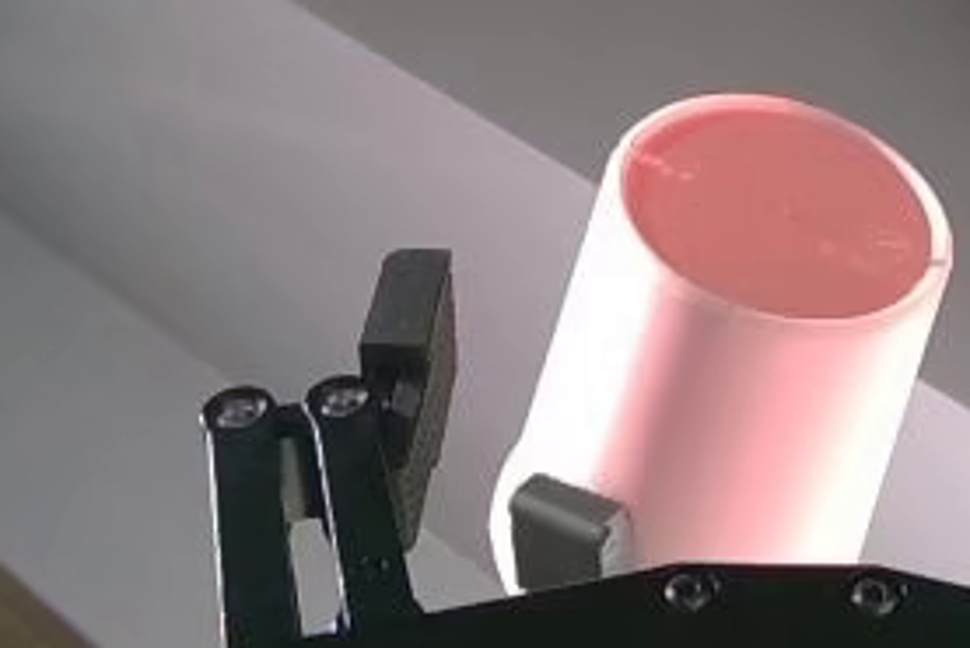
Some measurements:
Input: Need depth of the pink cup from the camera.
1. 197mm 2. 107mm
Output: 1
